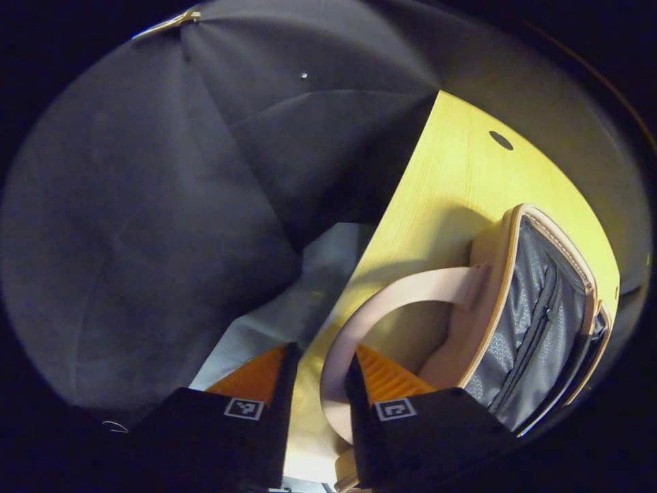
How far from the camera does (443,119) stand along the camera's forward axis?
26.4 centimetres

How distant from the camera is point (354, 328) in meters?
0.116

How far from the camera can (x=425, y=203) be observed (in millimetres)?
199

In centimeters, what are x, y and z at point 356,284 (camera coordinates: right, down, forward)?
(2.1, 3.3, 16.6)

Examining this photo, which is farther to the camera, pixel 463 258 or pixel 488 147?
pixel 488 147

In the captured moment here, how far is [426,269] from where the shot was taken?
174mm

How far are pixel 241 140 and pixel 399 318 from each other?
34.1cm

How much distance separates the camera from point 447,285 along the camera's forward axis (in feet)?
0.402

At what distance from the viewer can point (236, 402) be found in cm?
6.0

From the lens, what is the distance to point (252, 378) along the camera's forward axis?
0.289 feet

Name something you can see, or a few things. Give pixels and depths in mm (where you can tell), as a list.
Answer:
- suitcase lid (534,315)
- pink handle (404,294): 122 mm

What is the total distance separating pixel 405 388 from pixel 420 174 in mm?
222

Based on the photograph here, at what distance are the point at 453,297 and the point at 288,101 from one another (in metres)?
0.378

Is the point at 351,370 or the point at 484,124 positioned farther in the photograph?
the point at 484,124

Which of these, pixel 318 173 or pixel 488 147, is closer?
pixel 488 147

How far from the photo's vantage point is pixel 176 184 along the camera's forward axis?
0.246 meters

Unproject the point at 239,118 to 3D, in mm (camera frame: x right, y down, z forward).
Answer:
(-133, -219, 258)

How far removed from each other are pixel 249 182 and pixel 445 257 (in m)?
0.325
